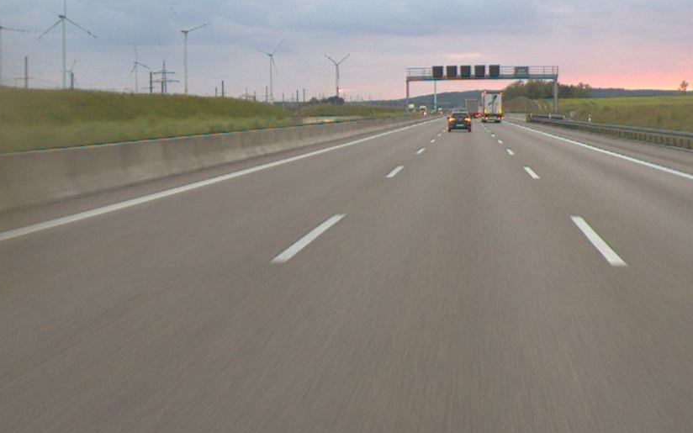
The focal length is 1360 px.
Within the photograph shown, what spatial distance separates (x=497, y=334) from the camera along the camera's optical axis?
9248 millimetres

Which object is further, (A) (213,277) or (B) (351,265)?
(B) (351,265)

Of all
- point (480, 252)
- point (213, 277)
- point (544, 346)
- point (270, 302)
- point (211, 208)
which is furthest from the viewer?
point (211, 208)

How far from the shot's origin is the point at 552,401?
7206mm

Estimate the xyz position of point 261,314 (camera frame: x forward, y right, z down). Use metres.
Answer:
(10.26, -0.62, 0.68)

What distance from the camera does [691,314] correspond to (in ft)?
33.1

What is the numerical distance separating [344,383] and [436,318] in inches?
95.5

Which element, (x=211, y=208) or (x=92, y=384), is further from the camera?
(x=211, y=208)

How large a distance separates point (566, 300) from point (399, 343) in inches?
90.9

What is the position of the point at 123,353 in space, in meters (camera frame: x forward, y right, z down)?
(8.80, -1.37, 0.81)

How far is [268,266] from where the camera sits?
13.5 metres

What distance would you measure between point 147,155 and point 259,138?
49.5ft

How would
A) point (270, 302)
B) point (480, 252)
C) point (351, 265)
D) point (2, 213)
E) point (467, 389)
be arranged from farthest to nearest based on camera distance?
1. point (2, 213)
2. point (480, 252)
3. point (351, 265)
4. point (270, 302)
5. point (467, 389)

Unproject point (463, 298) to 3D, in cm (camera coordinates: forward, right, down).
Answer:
(1108, 95, 63)

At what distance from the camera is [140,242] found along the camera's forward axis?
15953 millimetres

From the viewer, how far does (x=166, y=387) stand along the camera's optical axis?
25.1 ft

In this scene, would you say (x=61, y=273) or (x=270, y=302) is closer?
(x=270, y=302)

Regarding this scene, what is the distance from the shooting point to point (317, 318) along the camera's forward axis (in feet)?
33.4

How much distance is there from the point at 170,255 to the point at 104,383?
6795 millimetres

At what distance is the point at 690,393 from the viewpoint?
7.24 metres

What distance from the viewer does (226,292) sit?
11646 millimetres

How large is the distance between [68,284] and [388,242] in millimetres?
4561

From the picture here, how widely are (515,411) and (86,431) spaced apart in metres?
2.09
